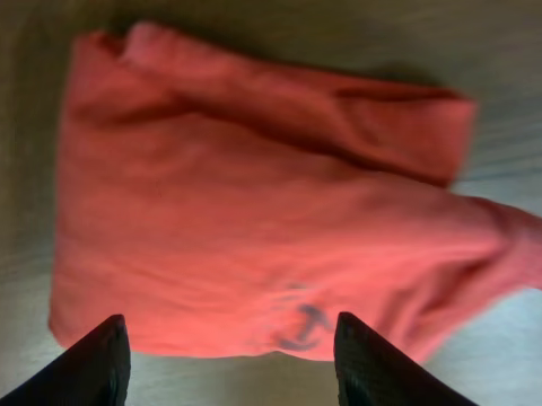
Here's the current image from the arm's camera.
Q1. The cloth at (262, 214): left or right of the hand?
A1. right

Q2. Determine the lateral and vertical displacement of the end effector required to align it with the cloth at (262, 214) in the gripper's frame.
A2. right: 1.6 cm, down: 2.0 cm

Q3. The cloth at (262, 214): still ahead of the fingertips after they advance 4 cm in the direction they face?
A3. yes

